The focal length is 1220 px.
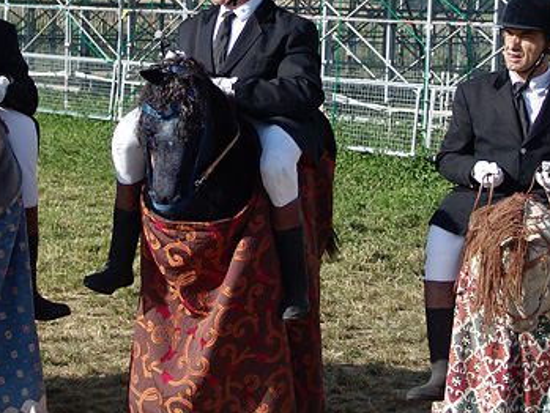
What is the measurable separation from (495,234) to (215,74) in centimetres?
114

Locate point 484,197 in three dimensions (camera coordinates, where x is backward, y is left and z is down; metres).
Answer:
(-4.12, -0.70, -0.03)

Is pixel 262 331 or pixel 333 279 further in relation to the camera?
pixel 333 279

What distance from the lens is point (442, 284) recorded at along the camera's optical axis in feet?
13.6

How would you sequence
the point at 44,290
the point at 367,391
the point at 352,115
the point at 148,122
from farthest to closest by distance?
the point at 352,115, the point at 44,290, the point at 367,391, the point at 148,122

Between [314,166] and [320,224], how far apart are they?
0.32m

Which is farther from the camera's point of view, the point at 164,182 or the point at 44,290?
the point at 44,290

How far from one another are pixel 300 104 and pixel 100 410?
1449 mm

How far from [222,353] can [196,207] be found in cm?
51

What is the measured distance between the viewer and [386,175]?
34.5 ft

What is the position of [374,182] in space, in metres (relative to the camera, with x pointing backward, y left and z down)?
(-10.18, -0.83, -0.20)

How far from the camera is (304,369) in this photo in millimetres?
4386

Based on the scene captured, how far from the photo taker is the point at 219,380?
4.12 m

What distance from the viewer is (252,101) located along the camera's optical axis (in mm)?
4085

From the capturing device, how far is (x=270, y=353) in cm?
417

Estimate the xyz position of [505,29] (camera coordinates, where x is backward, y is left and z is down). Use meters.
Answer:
(-4.18, -0.78, -0.60)

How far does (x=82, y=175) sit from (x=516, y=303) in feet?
23.3

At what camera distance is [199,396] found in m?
4.10

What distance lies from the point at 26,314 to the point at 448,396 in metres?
1.51

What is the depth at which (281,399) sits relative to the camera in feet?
13.7

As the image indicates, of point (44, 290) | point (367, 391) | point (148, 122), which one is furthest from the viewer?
point (44, 290)

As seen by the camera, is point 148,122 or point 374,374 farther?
point 374,374

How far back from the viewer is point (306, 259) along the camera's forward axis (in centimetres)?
429
